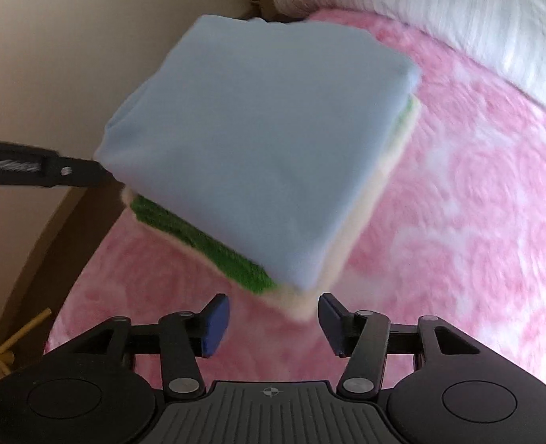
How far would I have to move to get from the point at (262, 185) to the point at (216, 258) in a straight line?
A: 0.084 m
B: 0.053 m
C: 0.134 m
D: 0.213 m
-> A
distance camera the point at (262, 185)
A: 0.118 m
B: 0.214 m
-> B
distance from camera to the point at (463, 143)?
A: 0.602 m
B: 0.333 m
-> B
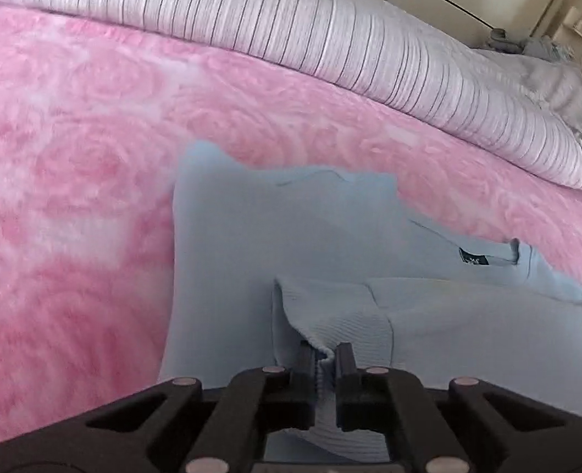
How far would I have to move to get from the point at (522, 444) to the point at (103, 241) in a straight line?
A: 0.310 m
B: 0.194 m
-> B
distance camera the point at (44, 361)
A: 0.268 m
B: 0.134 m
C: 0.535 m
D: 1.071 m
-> B
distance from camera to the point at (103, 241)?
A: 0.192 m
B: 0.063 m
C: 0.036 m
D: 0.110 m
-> A
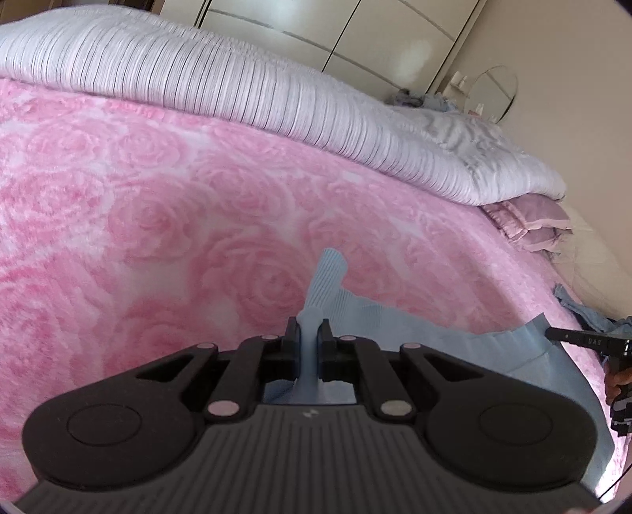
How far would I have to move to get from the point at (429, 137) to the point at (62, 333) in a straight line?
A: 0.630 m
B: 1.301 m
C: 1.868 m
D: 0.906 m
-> D
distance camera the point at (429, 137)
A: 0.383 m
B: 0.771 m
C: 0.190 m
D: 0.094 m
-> B
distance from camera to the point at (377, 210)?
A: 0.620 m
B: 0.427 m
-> B
